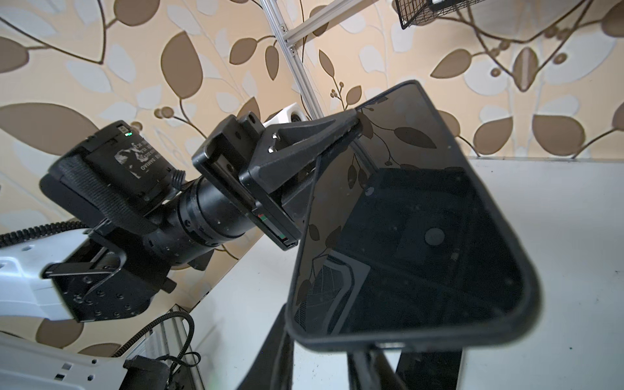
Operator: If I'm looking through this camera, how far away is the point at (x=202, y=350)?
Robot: I'd say 47.4 cm.
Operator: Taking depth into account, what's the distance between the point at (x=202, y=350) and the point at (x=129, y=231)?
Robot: About 43.7 cm, straight-line.
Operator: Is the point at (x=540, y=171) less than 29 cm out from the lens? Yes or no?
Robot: no
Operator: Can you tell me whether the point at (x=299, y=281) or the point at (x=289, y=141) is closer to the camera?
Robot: That's the point at (x=299, y=281).
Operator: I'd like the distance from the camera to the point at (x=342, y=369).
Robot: I'd estimate 33.7 cm.
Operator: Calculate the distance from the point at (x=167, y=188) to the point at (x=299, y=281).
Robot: Just about 15.6 cm.
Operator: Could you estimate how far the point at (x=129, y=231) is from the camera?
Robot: The point at (x=129, y=231) sits about 17.1 cm away.
